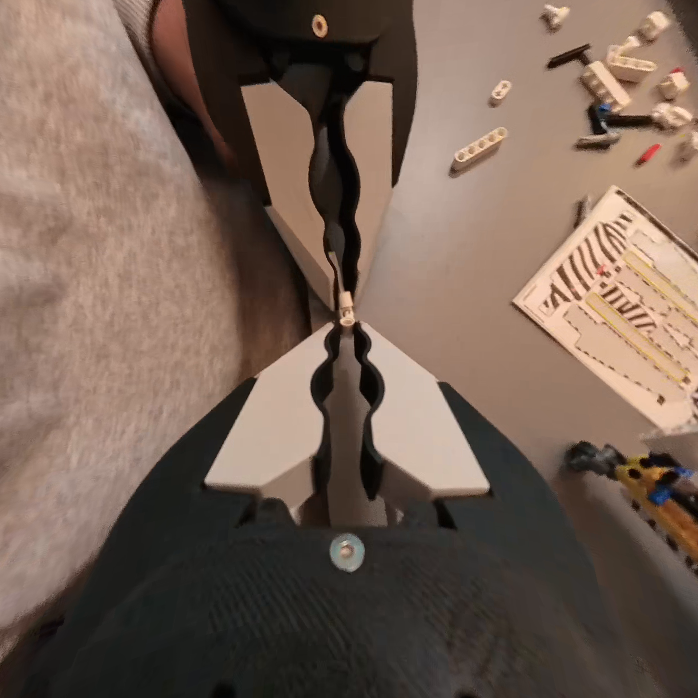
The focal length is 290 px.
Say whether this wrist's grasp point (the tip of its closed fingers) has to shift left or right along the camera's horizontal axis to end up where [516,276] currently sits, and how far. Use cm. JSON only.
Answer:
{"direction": "right", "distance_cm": 10.7}

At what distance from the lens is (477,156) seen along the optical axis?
0.192m

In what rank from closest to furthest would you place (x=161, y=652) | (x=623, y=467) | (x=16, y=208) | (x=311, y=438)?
(x=161, y=652)
(x=311, y=438)
(x=16, y=208)
(x=623, y=467)

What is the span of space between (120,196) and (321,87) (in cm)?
10.3

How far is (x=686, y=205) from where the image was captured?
0.635ft

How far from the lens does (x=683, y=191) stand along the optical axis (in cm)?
19.5

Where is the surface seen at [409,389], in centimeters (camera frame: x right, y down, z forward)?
(1.9, 1.3, 9.1)

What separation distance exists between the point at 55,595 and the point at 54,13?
0.235 metres

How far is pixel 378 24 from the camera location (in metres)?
0.113

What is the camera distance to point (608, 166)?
0.197 metres

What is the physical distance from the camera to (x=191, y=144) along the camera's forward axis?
7.72 inches

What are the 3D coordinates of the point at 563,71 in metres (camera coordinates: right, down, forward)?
(0.150, -0.195, 0.205)

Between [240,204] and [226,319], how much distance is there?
81 mm

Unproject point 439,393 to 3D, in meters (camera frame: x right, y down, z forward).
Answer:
(0.028, 0.013, 0.089)

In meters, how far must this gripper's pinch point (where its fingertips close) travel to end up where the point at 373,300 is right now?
0.039

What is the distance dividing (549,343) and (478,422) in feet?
0.452

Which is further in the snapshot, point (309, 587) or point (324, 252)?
point (324, 252)

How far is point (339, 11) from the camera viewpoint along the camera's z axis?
0.107 metres

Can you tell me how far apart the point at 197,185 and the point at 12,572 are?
0.606 feet

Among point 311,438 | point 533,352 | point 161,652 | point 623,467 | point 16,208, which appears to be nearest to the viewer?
point 161,652

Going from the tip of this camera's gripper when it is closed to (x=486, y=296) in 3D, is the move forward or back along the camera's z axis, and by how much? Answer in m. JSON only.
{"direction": "forward", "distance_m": 0.033}

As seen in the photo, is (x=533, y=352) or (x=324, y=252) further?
(x=533, y=352)

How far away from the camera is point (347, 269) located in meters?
0.163

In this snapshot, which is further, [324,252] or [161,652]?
[324,252]

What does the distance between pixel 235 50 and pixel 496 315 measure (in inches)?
6.95

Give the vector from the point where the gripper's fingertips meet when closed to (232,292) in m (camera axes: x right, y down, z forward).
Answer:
(-0.067, -0.018, 0.016)

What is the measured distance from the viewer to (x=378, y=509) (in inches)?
6.66
